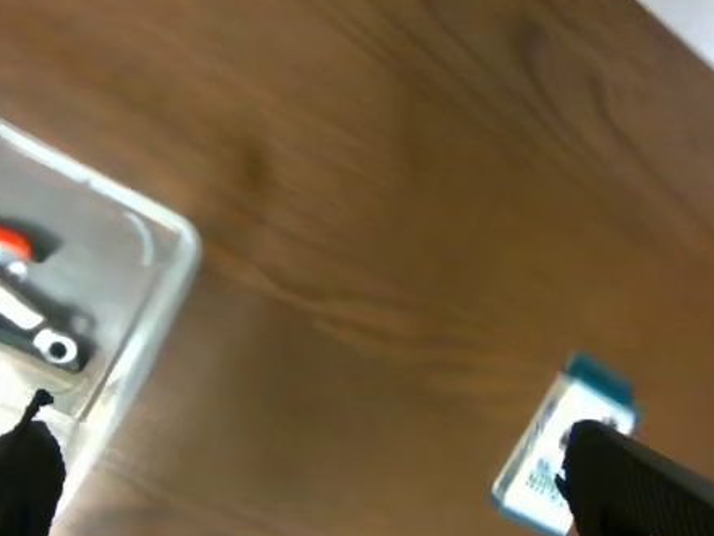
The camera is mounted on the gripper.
[request] Need depth of the point at (12, 214) from the camera.
[1] 4.4 inches
[2] 7.5 inches
[3] 2.6 inches
[4] 12.7 inches
[reply] 4
[request] Need depth of the point at (517, 358) from the camera.
[1] 30.7 inches
[2] 52.2 inches
[3] 10.6 inches
[4] 18.0 inches
[reply] 4
[request] Need depth of the point at (690, 421) from the camera.
[1] 59.7 inches
[2] 20.7 inches
[3] 101.5 inches
[4] 35.2 inches
[reply] 2
[request] Need depth of the point at (480, 52) from the camera.
[1] 35.4 inches
[2] 16.1 inches
[3] 23.9 inches
[reply] 2
[request] Need depth of the point at (625, 225) from the camera.
[1] 62.4 inches
[2] 41.6 inches
[3] 27.8 inches
[4] 18.6 inches
[reply] 4
[request] Need depth of the point at (51, 85) from the camera.
[1] 12.6 inches
[2] 17.8 inches
[reply] 1
[request] i need the depth for the point at (295, 138)
[1] 30.7 inches
[2] 7.1 inches
[3] 14.7 inches
[reply] 3
